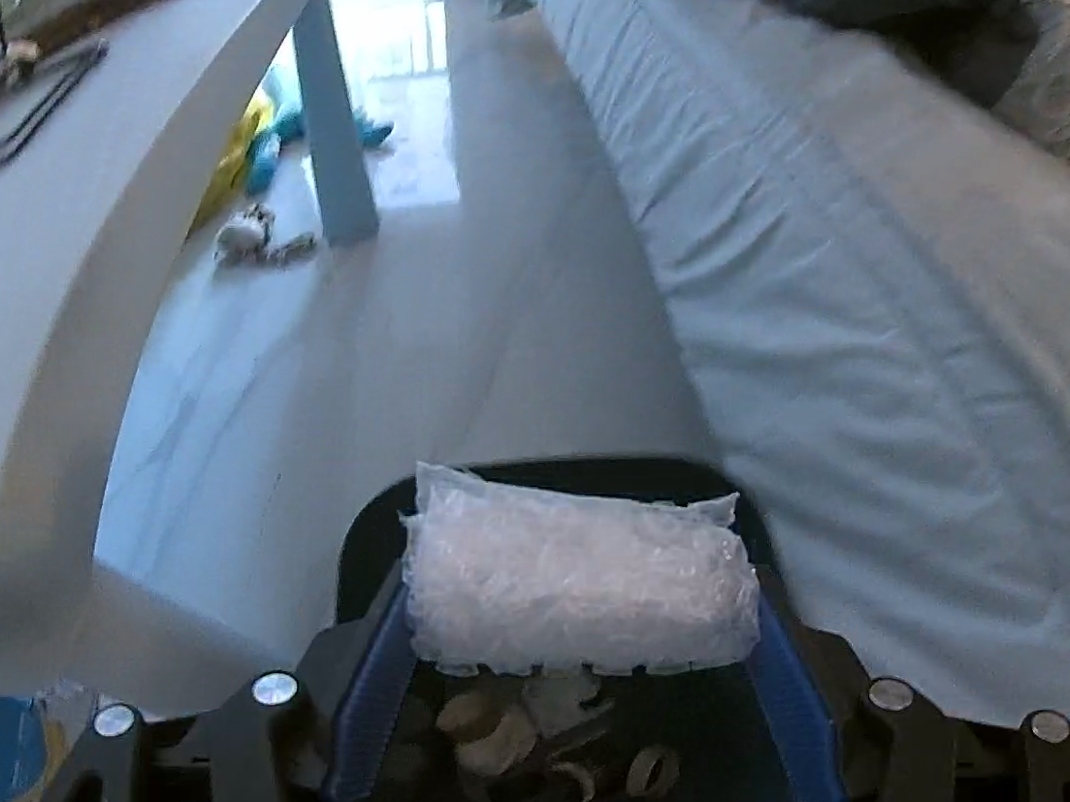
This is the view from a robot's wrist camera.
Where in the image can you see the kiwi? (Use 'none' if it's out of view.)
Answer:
none
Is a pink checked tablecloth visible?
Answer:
no
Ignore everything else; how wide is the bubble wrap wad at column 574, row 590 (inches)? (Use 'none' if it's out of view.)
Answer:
1.3 in
